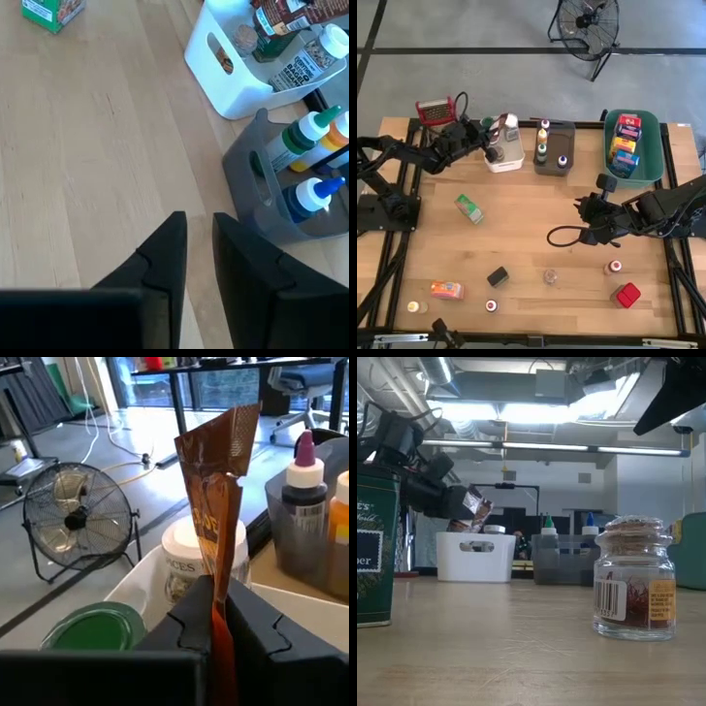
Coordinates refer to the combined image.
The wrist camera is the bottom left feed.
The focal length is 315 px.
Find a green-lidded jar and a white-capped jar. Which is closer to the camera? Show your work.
Green-lidded jar: pixel (97, 628), depth ≈ 12.2 cm
White-capped jar: pixel (192, 555), depth ≈ 15.1 cm
Compare the depths: 12.2 < 15.1
Closer to the camera: green-lidded jar
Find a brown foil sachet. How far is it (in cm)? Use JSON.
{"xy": [212, 473], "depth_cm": 8.5}
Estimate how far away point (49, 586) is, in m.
1.641
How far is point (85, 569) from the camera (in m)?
1.687
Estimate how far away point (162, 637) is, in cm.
6.4
